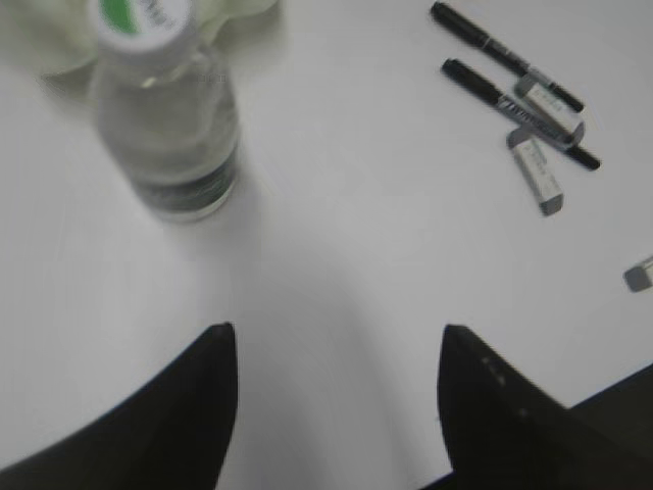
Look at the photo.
Q1. Compute the left/right, up/down and forward/back components of the move to the bottle cap at pixel <148, 36>, in the hand frame.
A1. Left: 2.2 inches, up: 2.8 inches, forward: 2.4 inches

Q2. Moving forward 20 inches along where it's aimed, does the hand stay short of the eraser at pixel <532, 160>?
A2. No

Q3. left or right for the eraser at pixel <532, 160>
A3. Right

